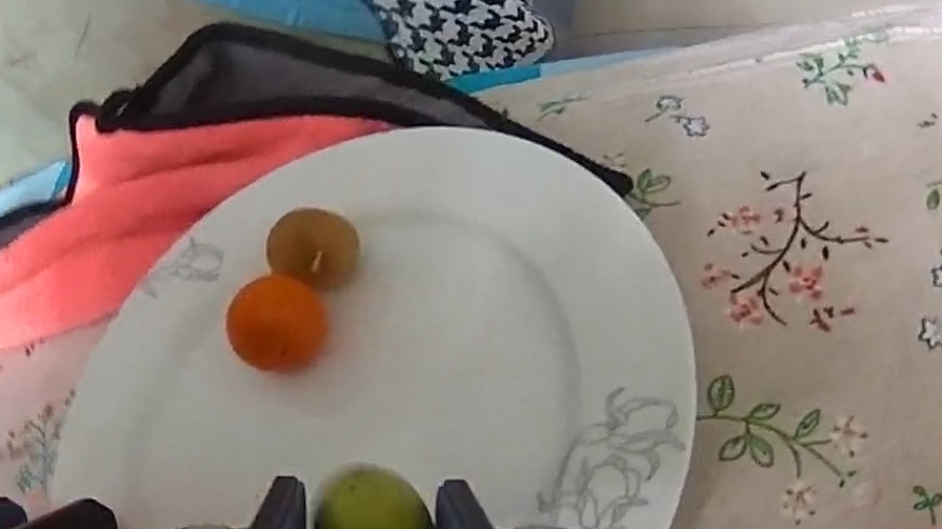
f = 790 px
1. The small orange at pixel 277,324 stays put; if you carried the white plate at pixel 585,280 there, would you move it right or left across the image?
left
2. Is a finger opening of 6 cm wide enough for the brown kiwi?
yes
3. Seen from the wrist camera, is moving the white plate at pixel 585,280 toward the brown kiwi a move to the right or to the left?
left
